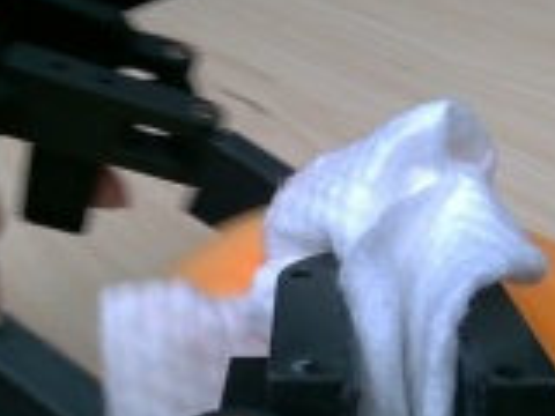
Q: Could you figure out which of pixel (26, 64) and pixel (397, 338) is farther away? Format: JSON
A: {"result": "pixel (26, 64)"}
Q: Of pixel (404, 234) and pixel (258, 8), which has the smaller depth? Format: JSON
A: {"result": "pixel (404, 234)"}
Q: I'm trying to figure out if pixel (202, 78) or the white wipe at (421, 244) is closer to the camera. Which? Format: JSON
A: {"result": "white wipe at (421, 244)"}
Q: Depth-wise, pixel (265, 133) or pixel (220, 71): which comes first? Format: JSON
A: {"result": "pixel (265, 133)"}
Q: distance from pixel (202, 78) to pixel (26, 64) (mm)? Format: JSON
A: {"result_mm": 284}
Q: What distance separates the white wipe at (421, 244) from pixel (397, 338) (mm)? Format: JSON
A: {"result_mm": 10}
